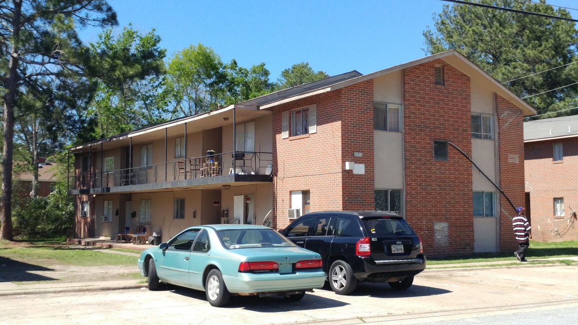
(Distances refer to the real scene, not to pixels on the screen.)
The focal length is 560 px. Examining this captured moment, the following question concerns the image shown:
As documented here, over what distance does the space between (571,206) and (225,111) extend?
20.3 meters

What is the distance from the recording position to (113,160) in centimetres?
3456

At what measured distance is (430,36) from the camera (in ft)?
180

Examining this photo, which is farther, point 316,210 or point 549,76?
point 549,76

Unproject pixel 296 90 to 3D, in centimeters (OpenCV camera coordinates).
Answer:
(30, -295, 2306)

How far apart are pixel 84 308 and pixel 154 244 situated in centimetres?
1865

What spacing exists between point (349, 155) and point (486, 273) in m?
5.55

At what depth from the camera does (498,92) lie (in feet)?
73.8

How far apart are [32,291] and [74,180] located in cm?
2736

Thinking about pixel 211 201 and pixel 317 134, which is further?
pixel 211 201

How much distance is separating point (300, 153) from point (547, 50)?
3248 cm

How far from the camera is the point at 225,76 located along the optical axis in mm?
53312

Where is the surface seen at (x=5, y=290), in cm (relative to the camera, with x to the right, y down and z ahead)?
(-587, 266, 1169)

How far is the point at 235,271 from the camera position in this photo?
9500 millimetres

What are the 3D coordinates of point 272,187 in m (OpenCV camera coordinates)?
(-0.63, 0.95, 21.39)

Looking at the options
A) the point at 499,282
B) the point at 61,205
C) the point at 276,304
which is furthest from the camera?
the point at 61,205

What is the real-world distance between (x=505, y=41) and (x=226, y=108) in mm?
34121

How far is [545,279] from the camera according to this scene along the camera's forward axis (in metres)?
14.5

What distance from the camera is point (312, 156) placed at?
19422 millimetres

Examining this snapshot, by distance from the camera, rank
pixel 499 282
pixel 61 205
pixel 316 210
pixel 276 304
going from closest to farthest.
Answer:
pixel 276 304 < pixel 499 282 < pixel 316 210 < pixel 61 205

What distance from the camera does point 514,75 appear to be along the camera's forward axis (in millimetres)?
44969

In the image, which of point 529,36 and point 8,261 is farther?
point 529,36

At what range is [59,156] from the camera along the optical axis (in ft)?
164
